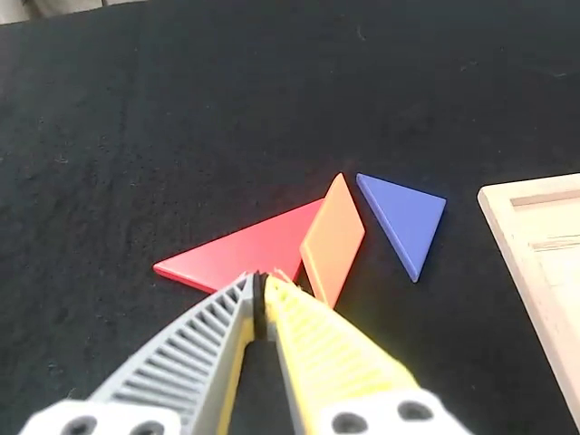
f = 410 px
**Question:** How far is the spot at pixel [575, 313] located from the orange parallelogram at pixel [332, 240] (centimeters)?
**Answer:** 10.3 centimeters

**Question:** The red triangle at pixel [246, 253] is how far from the spot at pixel [124, 71] (centimeters)?
**Answer:** 18.0 centimeters

**Question:** Tell me how far into the scene the orange parallelogram at pixel [332, 240] sits, measured from the camera. Report lengths in centimeters.
**Answer:** 19.0 centimeters

**Question:** Which lies at a shorter distance from the camera: the spot at pixel [435, 132] or the red triangle at pixel [246, 253]?
**Answer:** the red triangle at pixel [246, 253]

**Question:** depth of the spot at pixel [436, 325]
Report lengths in centimeters.
**Answer:** 17.6 centimeters

**Question:** Which is the more faraway one, the spot at pixel [575, 313] or the spot at pixel [446, 184]?
**Answer:** the spot at pixel [446, 184]

**Question:** what is distance of the spot at pixel [124, 71] to the camera
Report lengths in centimeters.
**Answer:** 29.5 centimeters

**Question:** Depth estimate for the spot at pixel [83, 144], please. Report lengths in centimeters.
**Answer:** 25.9 centimeters

